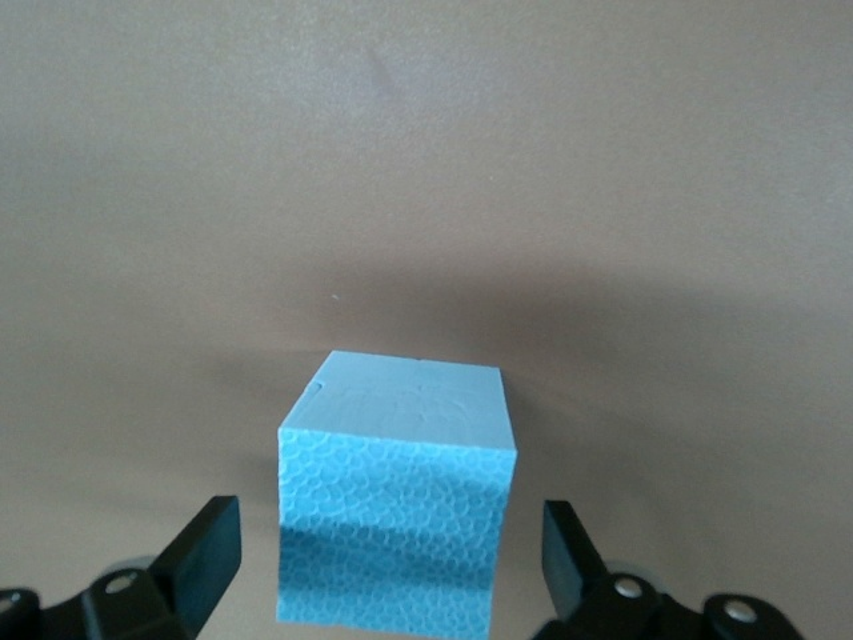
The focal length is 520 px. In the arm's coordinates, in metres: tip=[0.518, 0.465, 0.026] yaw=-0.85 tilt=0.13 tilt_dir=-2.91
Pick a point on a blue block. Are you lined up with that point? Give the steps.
Blue block: at (397, 508)
Spot straight below the gripper: (395, 509)
Gap right in the image ~ 0.006 m
Gap up in the image ~ 0.024 m
Image right, in the arm's axes = (cos(yaw), sin(yaw)) = (cos(-0.85), sin(-0.85)) = (0.660, -0.751)
Image up, in the arm's axes = (-sin(yaw), cos(yaw)) = (0.751, 0.660)
Move = gap right * image right + gap up * image up = 0.006 * (0.660, -0.751) + 0.024 * (0.751, 0.660) = (0.022, 0.011) m
Goal = tip + move = (0.518, 0.465) + (0.022, 0.011) = (0.540, 0.476) m
Length of the move = sqrt(0.022**2 + 0.011**2) = 0.025 m
Lined up (within 0.02 m)? 0.025 >= 0.02, so no
